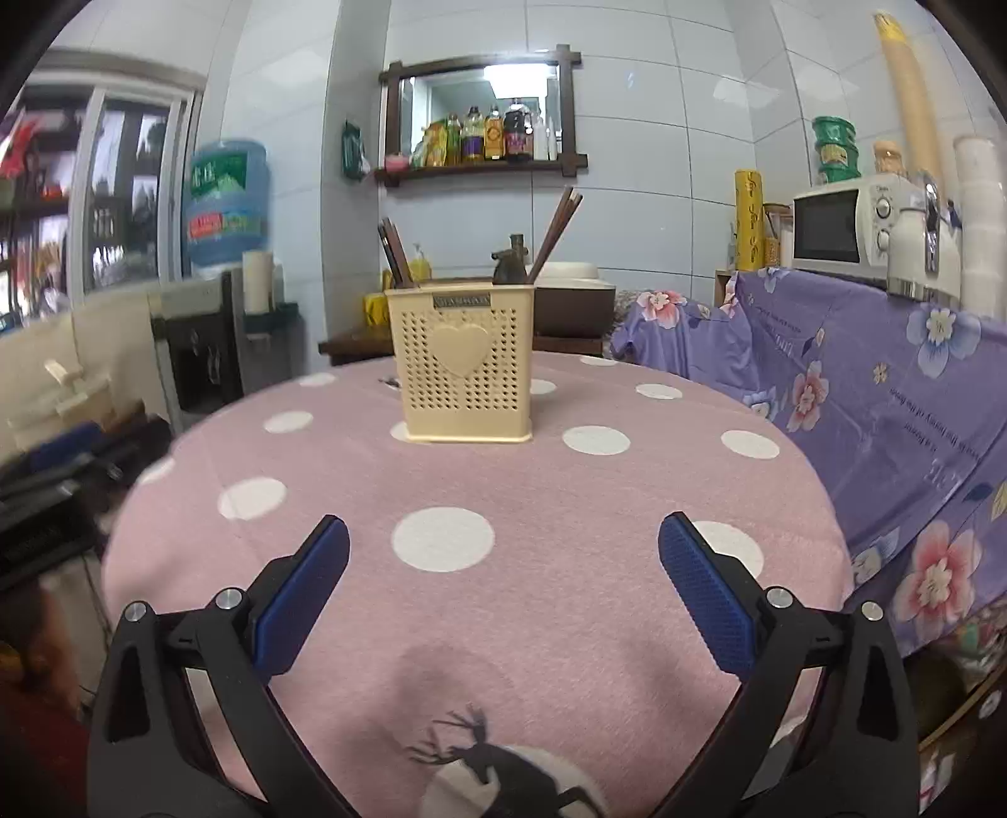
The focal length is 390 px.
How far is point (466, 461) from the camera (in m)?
0.354
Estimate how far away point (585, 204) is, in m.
1.218
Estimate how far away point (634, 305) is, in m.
0.934
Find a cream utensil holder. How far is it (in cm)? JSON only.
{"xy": [463, 339], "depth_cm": 35.1}
